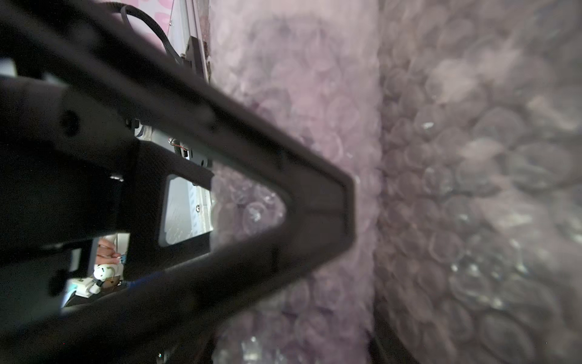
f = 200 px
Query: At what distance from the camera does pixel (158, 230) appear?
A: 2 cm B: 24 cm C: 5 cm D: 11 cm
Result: D
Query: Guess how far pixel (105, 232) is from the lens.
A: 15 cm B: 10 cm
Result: B
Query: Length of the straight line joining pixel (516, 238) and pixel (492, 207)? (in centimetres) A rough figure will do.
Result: 1 cm
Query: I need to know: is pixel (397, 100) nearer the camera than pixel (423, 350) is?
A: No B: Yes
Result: A
